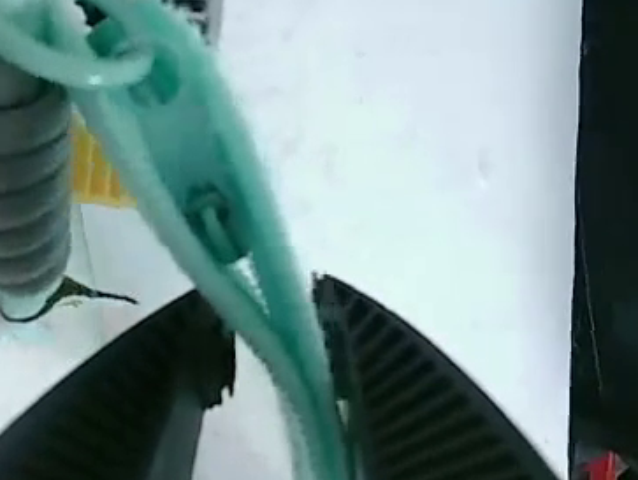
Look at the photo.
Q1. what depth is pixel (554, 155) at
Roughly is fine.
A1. Looks like 53cm.

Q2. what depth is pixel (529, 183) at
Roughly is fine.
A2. Looks like 51cm.

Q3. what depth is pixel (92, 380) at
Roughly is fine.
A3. Looks like 11cm.

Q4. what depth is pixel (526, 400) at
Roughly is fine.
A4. Looks like 51cm.

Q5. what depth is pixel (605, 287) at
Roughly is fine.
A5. Looks like 67cm.

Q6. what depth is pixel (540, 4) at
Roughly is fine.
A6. Looks like 52cm.

